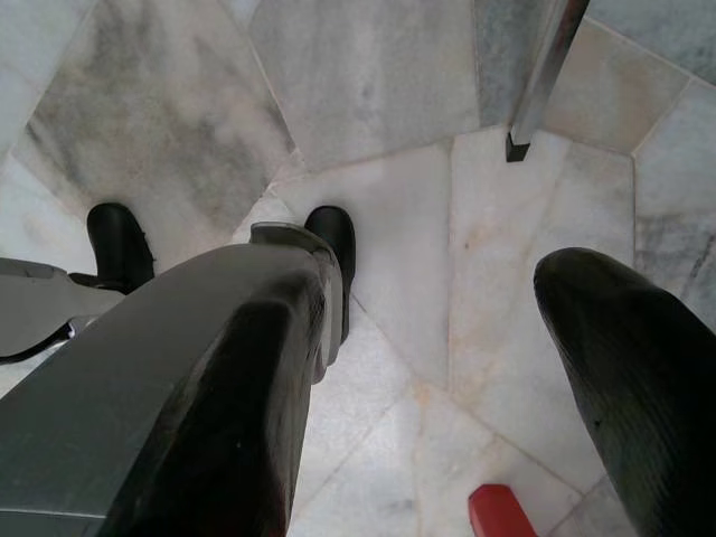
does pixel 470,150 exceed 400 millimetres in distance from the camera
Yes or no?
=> yes
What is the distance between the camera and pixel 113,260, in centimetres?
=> about 59 centimetres
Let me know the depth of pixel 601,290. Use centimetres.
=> about 8 centimetres
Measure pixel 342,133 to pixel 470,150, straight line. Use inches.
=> about 6 inches
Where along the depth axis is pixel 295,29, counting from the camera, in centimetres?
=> about 56 centimetres
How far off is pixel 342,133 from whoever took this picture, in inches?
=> about 23 inches
